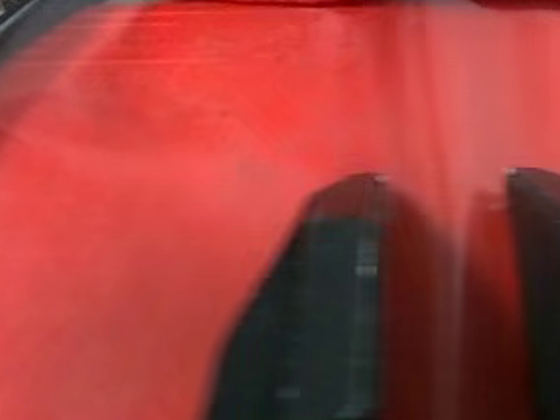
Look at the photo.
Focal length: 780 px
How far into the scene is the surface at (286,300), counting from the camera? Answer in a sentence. I'd say 75 mm.
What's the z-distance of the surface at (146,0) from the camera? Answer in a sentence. It's about 120 mm away.
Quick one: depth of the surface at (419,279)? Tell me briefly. Around 99 mm.
